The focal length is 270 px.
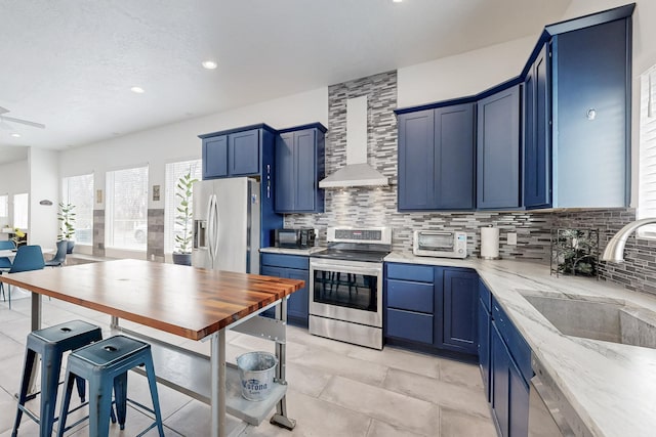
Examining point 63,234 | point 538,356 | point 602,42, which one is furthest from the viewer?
point 63,234

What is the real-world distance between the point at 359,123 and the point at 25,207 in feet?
32.7

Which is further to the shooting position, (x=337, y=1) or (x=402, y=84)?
(x=402, y=84)

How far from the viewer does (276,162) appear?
3.65m

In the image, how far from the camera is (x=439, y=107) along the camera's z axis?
278 centimetres

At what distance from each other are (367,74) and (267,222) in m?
2.26

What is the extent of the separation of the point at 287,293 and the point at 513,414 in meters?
1.24

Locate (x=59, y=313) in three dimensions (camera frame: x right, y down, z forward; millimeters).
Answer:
(-3569, 1269, 3588)

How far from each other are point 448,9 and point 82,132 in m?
6.84

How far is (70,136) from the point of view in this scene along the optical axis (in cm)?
575

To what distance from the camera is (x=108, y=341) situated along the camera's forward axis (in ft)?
4.92

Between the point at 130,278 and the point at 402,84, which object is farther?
the point at 402,84

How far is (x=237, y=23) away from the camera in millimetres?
2445

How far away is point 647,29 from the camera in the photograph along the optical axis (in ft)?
4.79

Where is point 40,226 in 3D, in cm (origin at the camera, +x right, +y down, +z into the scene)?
(-695, 20, 651)

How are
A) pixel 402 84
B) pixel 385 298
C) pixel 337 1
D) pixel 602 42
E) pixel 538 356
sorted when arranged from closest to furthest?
pixel 538 356
pixel 602 42
pixel 337 1
pixel 385 298
pixel 402 84

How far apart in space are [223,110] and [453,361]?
4.70 meters

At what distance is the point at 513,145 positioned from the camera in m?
2.29

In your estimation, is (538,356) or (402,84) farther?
(402,84)

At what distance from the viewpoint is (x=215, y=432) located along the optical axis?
121cm

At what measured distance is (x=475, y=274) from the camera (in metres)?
2.34

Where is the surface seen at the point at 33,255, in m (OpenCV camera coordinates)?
(-4.17, 0.52, 3.81)

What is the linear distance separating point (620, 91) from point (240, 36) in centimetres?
296
